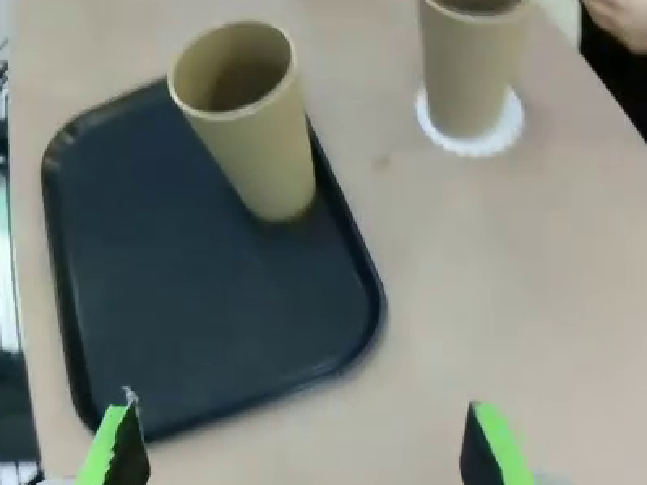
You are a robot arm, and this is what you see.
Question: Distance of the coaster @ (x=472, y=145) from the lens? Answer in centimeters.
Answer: 50.6

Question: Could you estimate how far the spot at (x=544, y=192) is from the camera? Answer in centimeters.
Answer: 47.9

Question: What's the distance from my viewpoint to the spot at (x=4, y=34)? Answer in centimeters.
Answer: 198.7

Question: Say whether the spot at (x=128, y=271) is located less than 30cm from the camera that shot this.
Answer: no

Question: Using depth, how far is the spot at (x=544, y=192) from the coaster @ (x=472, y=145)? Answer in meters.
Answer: 0.076

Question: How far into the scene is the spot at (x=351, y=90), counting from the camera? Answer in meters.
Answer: 0.548

